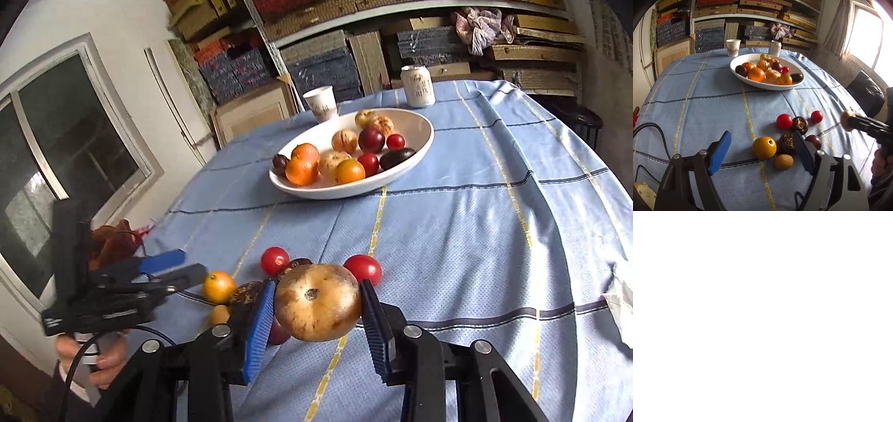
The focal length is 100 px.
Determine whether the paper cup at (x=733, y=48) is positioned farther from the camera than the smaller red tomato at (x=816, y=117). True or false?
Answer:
True
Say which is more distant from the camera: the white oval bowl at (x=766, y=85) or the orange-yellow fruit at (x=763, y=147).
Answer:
white oval bowl
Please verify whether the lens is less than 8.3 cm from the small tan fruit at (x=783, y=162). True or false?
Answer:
False
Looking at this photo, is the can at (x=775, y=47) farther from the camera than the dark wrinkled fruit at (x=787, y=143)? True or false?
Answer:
True
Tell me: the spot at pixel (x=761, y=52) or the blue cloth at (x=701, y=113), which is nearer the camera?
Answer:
blue cloth at (x=701, y=113)
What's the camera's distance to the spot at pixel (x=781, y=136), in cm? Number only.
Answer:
16.5
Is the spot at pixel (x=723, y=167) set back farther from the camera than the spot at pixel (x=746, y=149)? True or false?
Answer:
False
